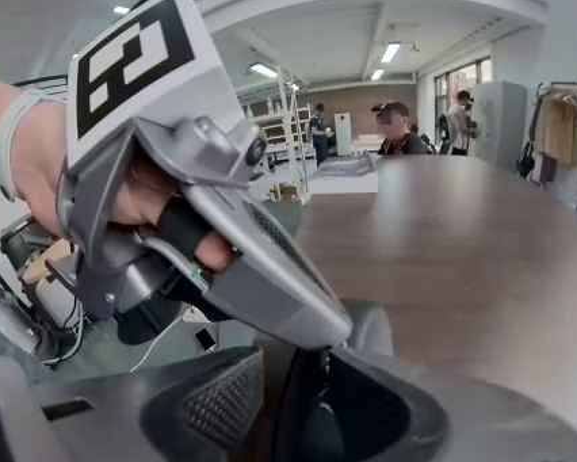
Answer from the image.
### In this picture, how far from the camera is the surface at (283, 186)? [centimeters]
approx. 321.9 centimeters

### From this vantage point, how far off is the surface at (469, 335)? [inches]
approx. 5.6 inches

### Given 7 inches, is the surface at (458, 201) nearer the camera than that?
nope

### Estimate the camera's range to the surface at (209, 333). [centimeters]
approx. 107.3 centimeters

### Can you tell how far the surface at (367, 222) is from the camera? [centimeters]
approx. 36.7 centimeters

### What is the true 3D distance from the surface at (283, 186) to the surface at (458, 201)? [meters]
approx. 2.926 meters

